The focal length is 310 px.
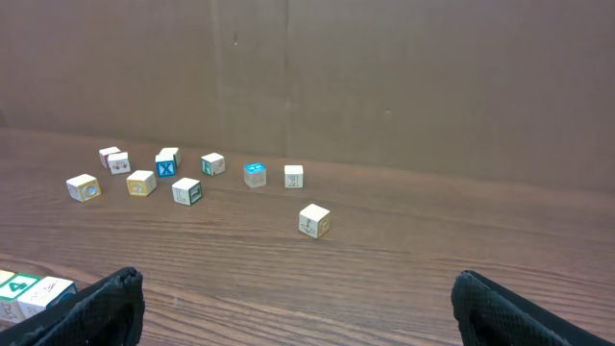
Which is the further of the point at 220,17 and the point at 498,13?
the point at 220,17

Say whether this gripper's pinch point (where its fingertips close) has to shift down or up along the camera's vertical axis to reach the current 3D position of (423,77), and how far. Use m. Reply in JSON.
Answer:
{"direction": "up", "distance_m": 0.196}

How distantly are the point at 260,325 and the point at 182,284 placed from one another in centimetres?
10.2

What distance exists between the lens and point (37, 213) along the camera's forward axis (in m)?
0.444

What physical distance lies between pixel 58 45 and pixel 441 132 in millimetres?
824

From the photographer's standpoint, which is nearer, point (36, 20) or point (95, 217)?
point (95, 217)

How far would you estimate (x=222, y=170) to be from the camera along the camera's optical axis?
576 mm

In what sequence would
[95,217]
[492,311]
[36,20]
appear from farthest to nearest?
1. [36,20]
2. [95,217]
3. [492,311]

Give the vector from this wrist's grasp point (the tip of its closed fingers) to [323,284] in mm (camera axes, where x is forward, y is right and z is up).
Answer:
(244, 20, -87)

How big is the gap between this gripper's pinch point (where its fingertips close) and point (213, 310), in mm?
249

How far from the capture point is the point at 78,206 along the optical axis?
464 mm

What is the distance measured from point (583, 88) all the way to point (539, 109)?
0.208 feet

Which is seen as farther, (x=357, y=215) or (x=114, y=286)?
(x=357, y=215)

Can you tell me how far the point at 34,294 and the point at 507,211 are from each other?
0.597 m

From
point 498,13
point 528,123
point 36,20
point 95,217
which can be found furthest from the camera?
point 36,20

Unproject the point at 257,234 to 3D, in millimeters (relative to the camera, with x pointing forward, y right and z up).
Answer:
(414, -63, -84)

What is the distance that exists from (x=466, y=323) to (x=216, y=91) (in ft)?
2.038

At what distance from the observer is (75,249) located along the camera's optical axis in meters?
0.378

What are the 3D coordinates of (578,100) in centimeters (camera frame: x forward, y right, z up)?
(49.6, 44.0, 11.4)

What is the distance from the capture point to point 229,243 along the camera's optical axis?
396 mm

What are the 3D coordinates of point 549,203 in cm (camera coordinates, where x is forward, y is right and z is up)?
(50.8, 40.2, -5.2)

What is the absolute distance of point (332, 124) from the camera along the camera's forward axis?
23.62 inches

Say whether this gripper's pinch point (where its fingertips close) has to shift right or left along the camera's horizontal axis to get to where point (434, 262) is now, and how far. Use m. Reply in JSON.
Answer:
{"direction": "right", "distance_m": 0.156}

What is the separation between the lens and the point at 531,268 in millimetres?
368

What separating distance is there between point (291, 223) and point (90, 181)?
31.8 cm

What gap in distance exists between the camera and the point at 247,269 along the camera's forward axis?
1.168 ft

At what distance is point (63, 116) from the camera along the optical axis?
76.3 cm
